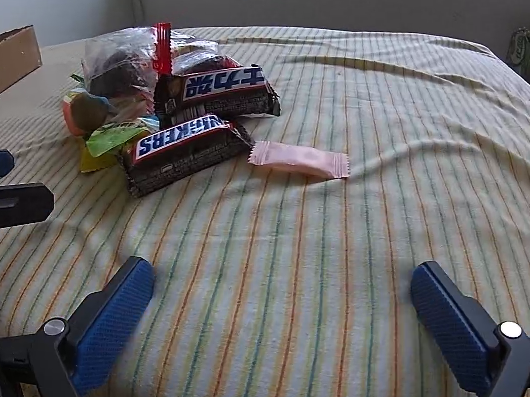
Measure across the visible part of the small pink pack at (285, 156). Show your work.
Physical span ≈ 5.0 cm
Edges: (251, 150), (349, 168)
Span in pixels = √((349 − 251)² + (168 − 150)²) = 100 px
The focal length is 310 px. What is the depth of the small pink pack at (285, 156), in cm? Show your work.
Depth = focal length × physical span / span in pixels = 310 × 5.0 / 100 = 15.5 cm
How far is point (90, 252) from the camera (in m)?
0.113
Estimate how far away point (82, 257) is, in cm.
11.0
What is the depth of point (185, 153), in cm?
14.4
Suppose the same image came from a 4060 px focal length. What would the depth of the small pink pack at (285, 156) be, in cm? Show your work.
Depth = focal length × physical span / span in pixels = 4060 × 5.0 / 100 = 203.0 cm
